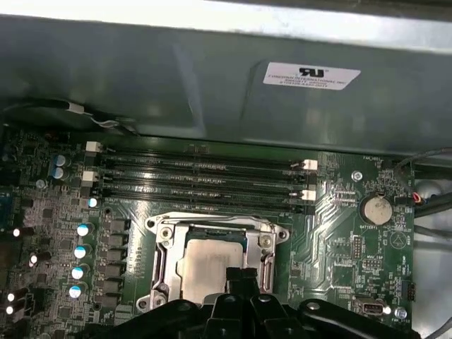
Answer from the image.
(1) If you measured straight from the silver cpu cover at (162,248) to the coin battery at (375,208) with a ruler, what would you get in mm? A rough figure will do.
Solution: 152 mm
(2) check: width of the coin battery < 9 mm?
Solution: No
